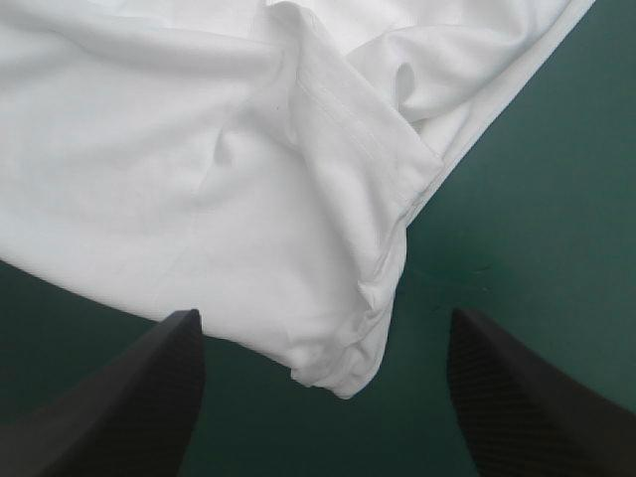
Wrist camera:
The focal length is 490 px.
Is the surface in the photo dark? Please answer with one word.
Yes
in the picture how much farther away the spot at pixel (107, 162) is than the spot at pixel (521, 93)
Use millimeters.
about 54 millimeters
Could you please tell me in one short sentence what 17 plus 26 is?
17 plus 26 is 43.
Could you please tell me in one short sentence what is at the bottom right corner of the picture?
It is a dark gripper finger.
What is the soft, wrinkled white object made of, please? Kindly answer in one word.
Fabric
